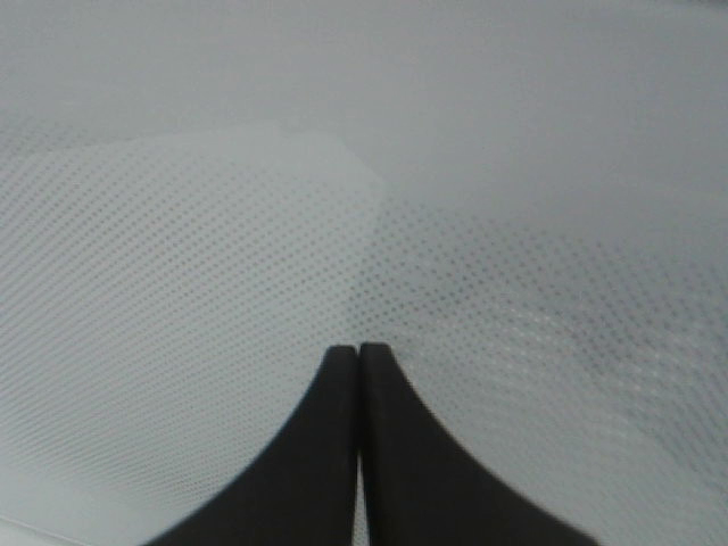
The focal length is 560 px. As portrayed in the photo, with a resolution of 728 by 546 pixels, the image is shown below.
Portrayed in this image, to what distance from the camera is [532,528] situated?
60mm

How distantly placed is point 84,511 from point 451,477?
0.234 meters

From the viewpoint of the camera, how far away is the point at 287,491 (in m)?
0.069

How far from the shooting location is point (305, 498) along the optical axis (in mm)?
67

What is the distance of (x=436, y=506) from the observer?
0.065 meters

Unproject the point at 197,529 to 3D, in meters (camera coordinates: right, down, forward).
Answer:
(-0.018, 0.030, 0.061)

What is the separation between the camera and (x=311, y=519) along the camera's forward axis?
0.062 metres

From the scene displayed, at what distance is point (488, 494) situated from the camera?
0.069 meters

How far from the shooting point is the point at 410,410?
0.091 meters

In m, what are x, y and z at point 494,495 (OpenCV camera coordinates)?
(0.016, 0.030, 0.069)

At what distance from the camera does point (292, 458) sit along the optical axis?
0.253 ft

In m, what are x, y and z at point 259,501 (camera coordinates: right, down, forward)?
(-0.012, 0.030, 0.067)

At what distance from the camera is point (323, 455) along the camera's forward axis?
78 millimetres
